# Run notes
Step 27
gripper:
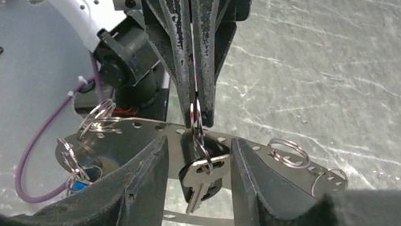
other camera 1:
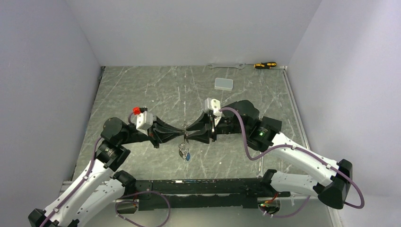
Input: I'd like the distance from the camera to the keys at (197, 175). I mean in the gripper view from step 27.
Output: 0.152 meters from the camera.
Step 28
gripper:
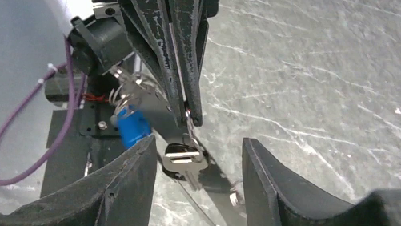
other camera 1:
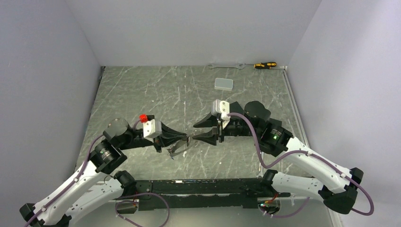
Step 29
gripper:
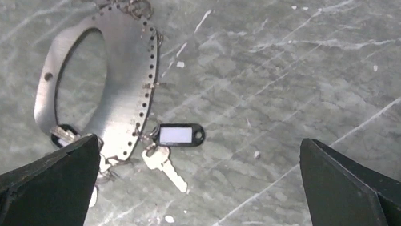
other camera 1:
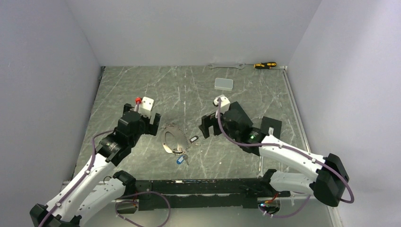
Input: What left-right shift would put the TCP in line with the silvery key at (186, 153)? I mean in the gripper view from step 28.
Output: For the silvery key at (186, 153): 0.010 meters to the left.
